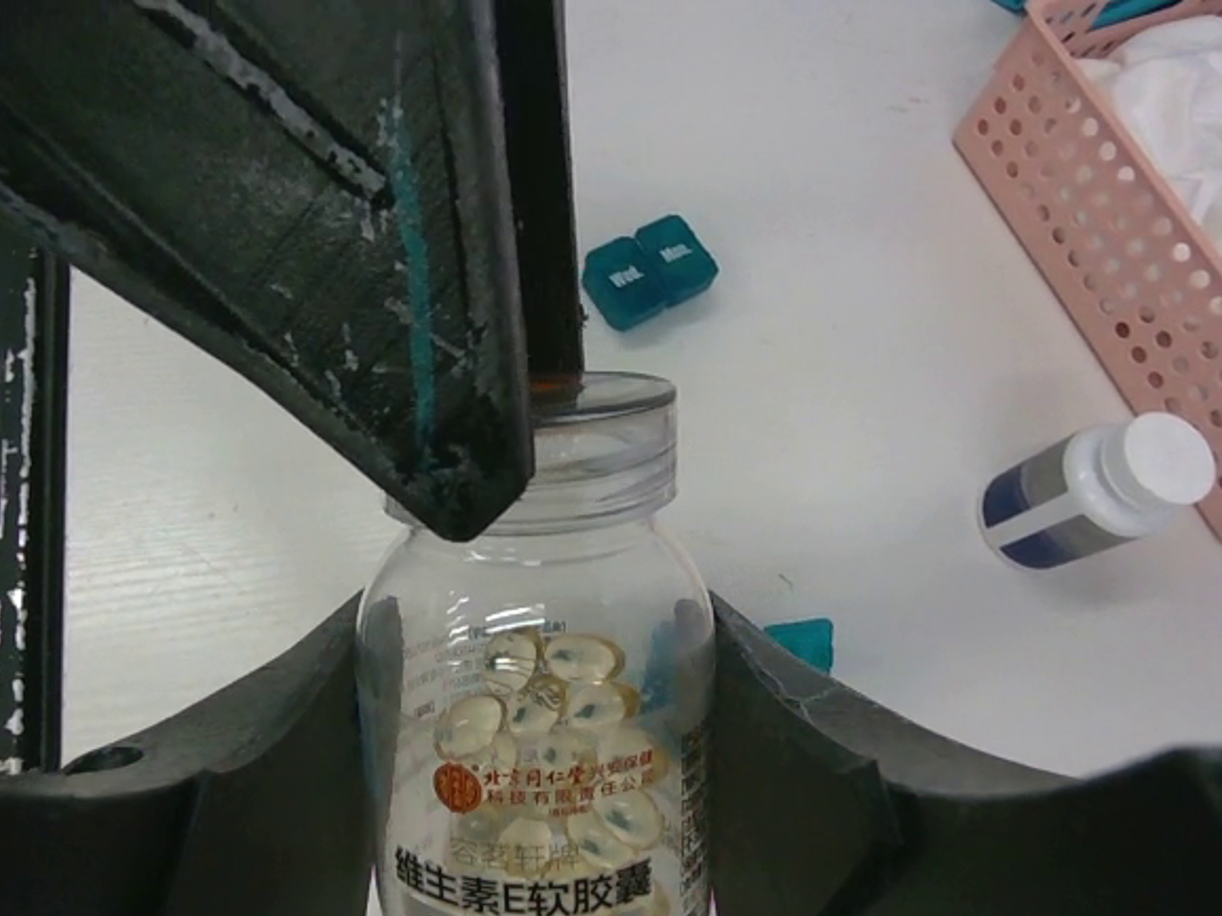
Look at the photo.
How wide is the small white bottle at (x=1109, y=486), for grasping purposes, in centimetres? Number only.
4.9

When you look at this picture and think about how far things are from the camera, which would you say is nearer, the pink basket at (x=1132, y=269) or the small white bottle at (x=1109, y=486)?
small white bottle

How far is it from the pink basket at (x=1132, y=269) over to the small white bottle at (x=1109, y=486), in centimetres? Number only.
14.2

